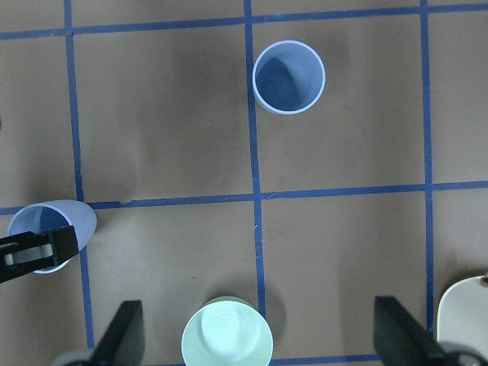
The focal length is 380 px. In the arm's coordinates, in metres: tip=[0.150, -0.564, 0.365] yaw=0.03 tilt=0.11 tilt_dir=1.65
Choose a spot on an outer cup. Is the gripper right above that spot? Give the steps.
Outer cup: pixel (288, 76)
Spot straight below the gripper: (239, 211)
Error right in the image ≈ 0.070 m
Error up in the image ≈ 0.182 m
Image right, in the arm's axes = (cos(yaw), sin(yaw)) = (cos(0.03), sin(0.03)) = (1.000, 0.030)
Image up, in the arm's axes = (-sin(yaw), cos(yaw)) = (-0.030, 1.000)
Move = error right * image right + error up * image up = 0.070 * (1.000, 0.030) + 0.182 * (-0.030, 1.000) = (0.065, 0.184) m
Goal = tip + move = (0.150, -0.564) + (0.065, 0.184) = (0.215, -0.380) m
Length of the move = sqrt(0.065^2 + 0.184^2) = 0.195 m
Lined up (within 0.02 m)? 0.195 >= 0.02, so no
